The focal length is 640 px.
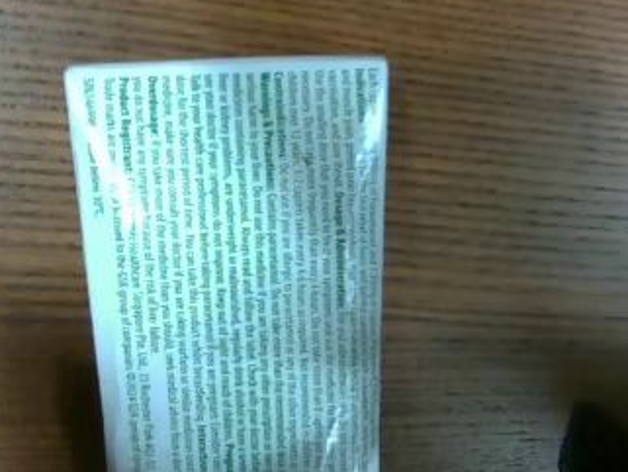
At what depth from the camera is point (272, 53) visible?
124mm

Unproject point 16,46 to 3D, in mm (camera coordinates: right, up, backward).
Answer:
(-56, 36, -114)

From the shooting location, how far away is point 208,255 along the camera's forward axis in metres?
0.10

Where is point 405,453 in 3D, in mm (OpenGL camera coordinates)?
(21, -50, -152)

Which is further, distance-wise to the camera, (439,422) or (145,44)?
(439,422)

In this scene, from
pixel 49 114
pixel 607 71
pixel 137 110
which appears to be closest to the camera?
pixel 137 110

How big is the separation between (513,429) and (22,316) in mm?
114

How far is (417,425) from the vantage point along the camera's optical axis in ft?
0.49

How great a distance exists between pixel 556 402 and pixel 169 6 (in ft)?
0.41

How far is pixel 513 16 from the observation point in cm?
13.3

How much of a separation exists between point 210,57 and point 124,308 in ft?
0.17

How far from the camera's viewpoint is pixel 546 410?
0.16m

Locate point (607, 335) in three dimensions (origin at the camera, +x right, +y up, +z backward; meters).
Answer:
(0.068, -0.023, -0.155)

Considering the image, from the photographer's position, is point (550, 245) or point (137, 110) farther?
point (550, 245)

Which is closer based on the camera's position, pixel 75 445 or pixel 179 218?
pixel 179 218

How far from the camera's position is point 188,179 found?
9.7 centimetres

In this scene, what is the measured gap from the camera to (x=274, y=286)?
104 millimetres

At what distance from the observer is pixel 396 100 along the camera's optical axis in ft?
0.43

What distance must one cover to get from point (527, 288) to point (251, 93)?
3.30 inches

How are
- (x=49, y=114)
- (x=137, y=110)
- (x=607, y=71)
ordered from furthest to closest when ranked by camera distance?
(x=607, y=71) > (x=49, y=114) > (x=137, y=110)

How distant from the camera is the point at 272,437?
10.9cm
